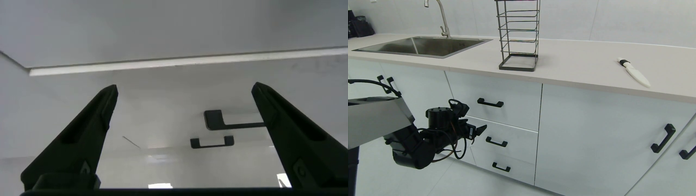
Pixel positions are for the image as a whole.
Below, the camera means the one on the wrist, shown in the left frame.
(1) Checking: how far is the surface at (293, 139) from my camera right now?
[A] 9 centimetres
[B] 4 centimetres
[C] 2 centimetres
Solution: [A]
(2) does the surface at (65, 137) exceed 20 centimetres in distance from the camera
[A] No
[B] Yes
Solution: [A]
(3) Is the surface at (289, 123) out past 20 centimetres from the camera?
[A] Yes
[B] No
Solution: [B]
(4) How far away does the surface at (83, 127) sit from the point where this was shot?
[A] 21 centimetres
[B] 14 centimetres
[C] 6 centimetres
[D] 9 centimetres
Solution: [D]
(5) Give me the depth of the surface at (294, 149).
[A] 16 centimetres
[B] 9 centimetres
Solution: [B]
